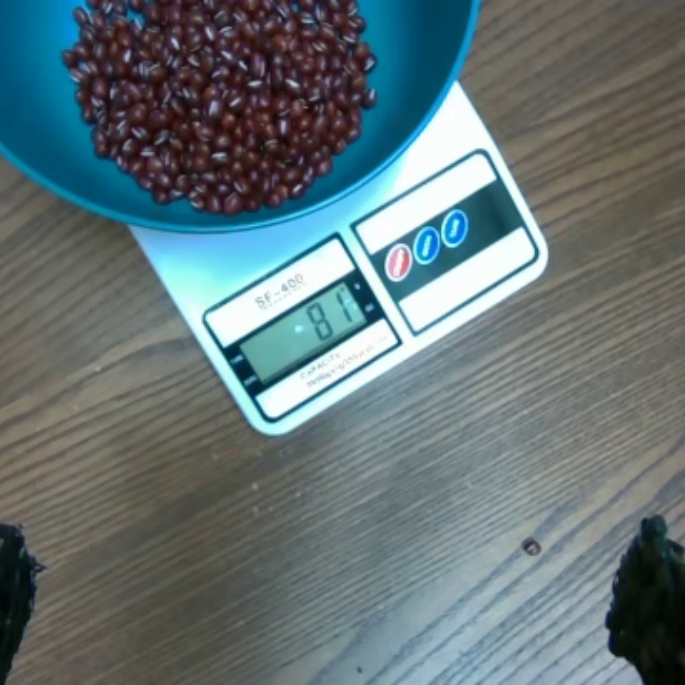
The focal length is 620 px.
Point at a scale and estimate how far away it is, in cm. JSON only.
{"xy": [318, 295], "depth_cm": 26.3}
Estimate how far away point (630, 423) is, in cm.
29.2
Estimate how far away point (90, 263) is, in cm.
27.6
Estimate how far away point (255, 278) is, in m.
0.258
